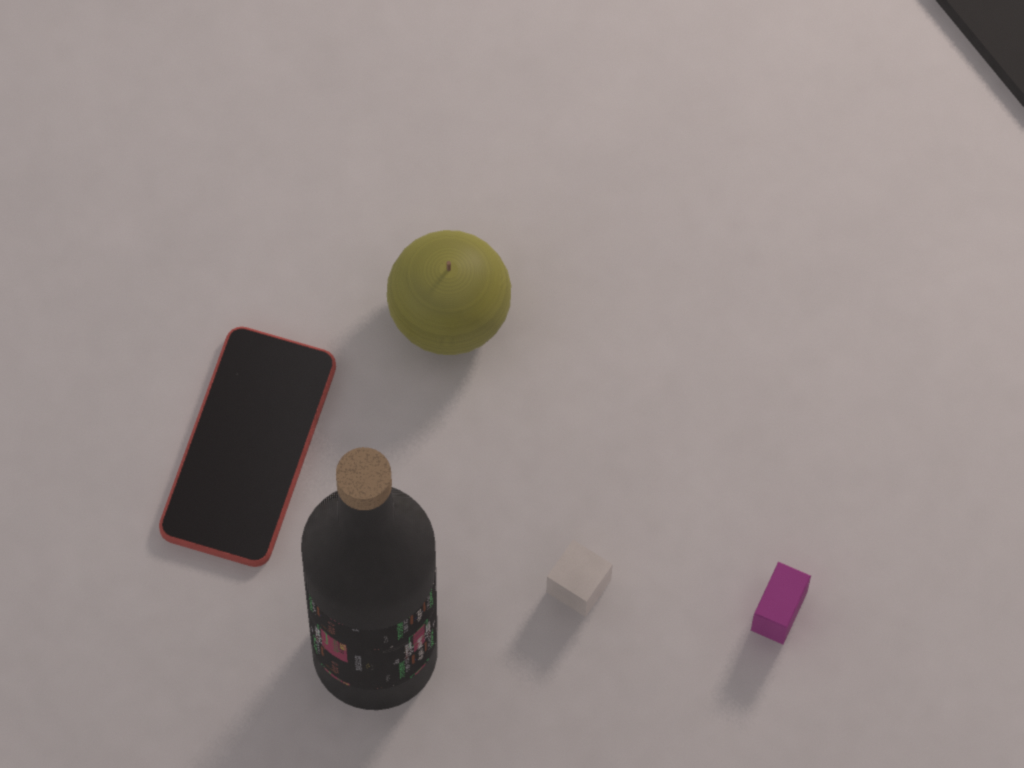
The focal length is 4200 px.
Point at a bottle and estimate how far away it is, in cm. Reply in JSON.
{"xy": [370, 587], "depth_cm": 234.0}
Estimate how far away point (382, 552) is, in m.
2.322
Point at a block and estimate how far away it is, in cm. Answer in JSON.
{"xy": [780, 603], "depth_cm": 251.9}
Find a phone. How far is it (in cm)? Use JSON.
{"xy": [247, 446], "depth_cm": 257.9}
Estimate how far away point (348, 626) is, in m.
2.385
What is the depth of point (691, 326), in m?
2.621
